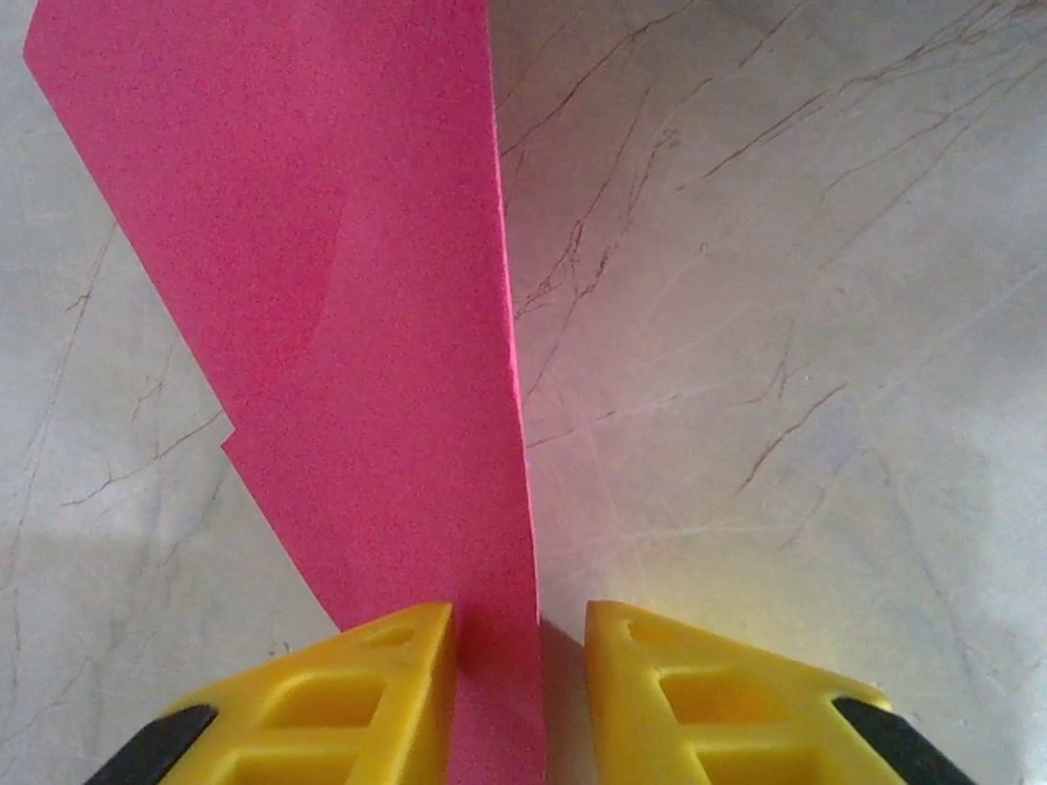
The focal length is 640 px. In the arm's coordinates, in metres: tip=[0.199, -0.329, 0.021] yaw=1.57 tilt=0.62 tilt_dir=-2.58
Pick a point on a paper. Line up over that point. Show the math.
Paper: at (288, 154)
Spot straight below the gripper: (527, 631)
Gap right in the image: about -0.040 m
Gap up in the image: about 0.077 m
Image right, in the arm's axes = (cos(yaw), sin(yaw)) = (cos(1.57), sin(1.57)) = (0.001, 1.000)
Image up, in the arm's axes = (-sin(yaw), cos(yaw)) = (-1.000, 0.001)
Move = gap right * image right + gap up * image up = -0.040 * (0.001, 1.000) + 0.077 * (-1.000, 0.001) = (-0.077, -0.040) m
Goal = tip + move = (0.199, -0.329) + (-0.077, -0.040) = (0.122, -0.369) m
Distance to move = sqrt((-0.077)^2 + (-0.040)^2) = 0.087 m
Lined up before the move (within 0.02 m)? 0.087 >= 0.02, so no
